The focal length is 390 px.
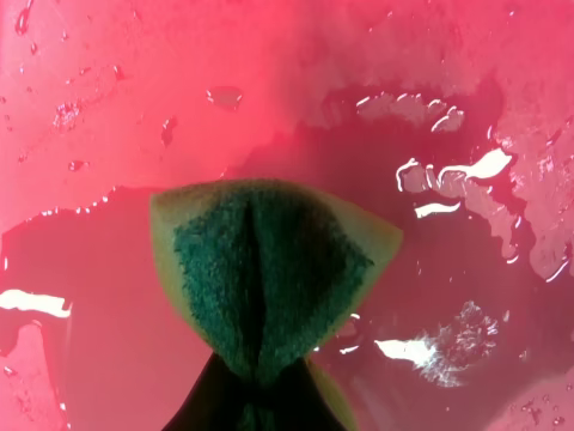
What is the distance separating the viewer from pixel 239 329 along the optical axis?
0.08m

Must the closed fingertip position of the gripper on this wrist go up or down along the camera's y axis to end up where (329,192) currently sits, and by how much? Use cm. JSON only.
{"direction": "up", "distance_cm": 4.4}

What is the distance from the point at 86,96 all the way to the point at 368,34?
0.337 ft

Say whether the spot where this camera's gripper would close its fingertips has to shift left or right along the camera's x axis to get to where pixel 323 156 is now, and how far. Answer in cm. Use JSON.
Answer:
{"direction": "right", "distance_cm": 2.2}

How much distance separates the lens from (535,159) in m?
0.18

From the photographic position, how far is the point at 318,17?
5.42 inches

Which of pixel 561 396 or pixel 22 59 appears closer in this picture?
pixel 22 59

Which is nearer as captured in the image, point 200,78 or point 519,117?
point 200,78

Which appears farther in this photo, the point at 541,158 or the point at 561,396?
the point at 561,396

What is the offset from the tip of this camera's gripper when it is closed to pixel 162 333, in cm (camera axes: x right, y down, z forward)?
(-4.7, 1.8, 7.2)

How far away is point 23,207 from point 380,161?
0.14m

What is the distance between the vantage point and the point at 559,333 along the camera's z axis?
228mm

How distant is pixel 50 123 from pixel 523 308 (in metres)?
0.24

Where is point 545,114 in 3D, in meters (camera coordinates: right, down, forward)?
(0.111, -0.044, 0.174)

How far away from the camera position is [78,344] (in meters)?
0.16

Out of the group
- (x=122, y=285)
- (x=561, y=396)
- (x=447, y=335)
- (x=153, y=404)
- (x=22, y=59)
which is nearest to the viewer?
(x=22, y=59)

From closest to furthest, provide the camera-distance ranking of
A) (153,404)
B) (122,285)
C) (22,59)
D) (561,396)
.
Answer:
1. (22,59)
2. (122,285)
3. (153,404)
4. (561,396)

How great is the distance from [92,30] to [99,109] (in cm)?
2.5

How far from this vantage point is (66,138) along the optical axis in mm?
130

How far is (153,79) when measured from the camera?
131mm

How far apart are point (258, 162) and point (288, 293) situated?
3.17 inches

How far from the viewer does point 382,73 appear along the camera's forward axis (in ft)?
0.49

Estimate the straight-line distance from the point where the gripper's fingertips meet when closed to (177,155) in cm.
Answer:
8.0

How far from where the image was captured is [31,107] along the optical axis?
0.12m

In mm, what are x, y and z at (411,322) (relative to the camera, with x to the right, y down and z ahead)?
(62, 54, 199)

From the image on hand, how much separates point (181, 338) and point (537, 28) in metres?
0.20

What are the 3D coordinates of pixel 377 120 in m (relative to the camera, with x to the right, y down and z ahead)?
(0.035, -0.038, 0.156)
